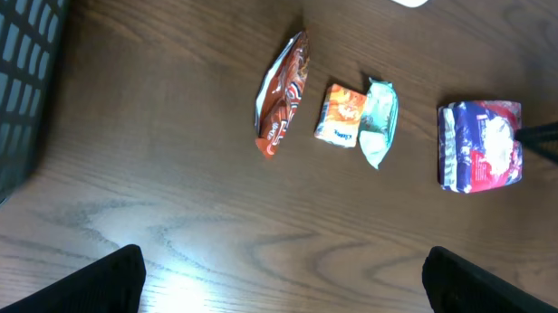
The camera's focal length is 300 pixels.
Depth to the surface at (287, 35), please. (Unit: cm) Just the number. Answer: 39.9
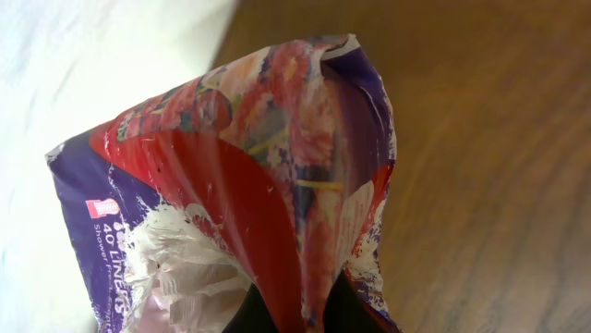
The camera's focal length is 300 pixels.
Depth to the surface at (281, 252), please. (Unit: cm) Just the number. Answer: 6.8
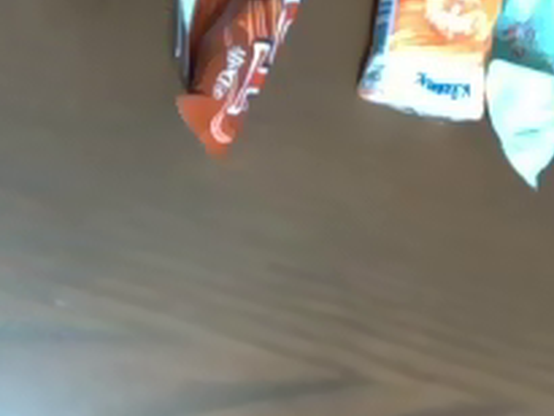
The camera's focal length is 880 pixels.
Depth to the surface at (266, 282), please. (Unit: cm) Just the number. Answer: 40.4
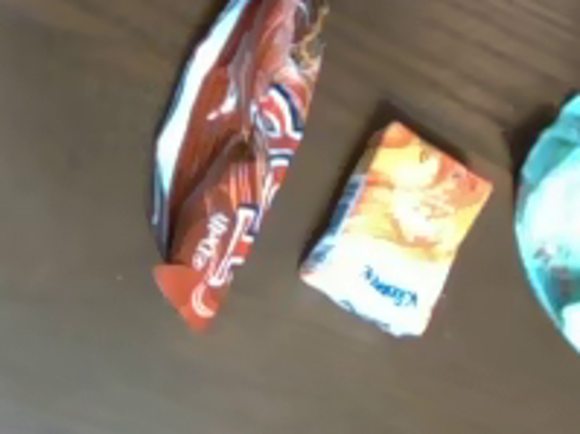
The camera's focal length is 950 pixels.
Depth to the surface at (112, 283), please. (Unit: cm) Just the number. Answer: 38.0
